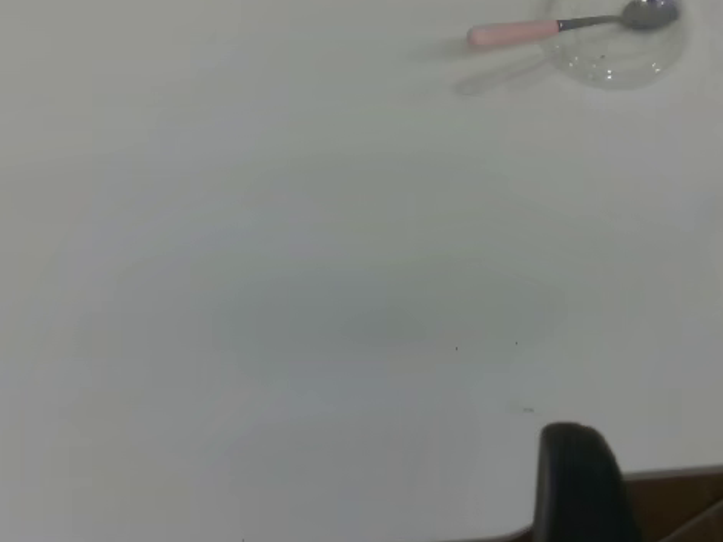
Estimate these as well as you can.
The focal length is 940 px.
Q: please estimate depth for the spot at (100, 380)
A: About 48.5cm from the camera.
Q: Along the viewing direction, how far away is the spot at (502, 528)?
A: Around 44.1cm.
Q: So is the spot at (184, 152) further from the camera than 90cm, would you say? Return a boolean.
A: false
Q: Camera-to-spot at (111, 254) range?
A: That's 51.7cm.
